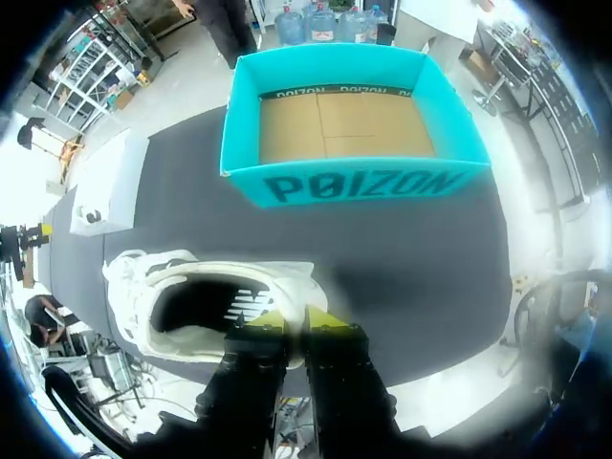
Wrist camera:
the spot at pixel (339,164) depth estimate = 8.9 in.
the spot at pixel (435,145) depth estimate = 13.6 in.
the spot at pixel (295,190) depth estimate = 12.0 in.
